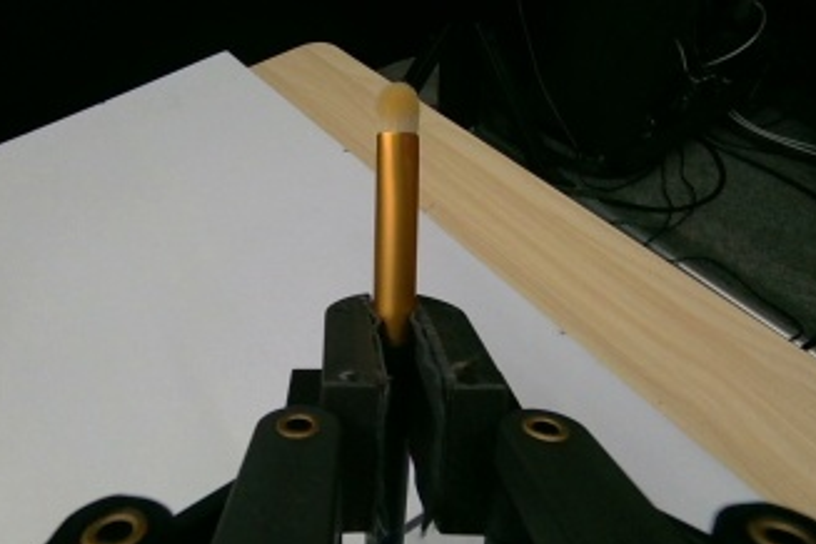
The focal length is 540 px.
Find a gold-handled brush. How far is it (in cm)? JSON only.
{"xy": [398, 106], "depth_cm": 9.2}
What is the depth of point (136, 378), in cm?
28.4
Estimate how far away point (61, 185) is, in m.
0.402
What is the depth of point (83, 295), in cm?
32.8
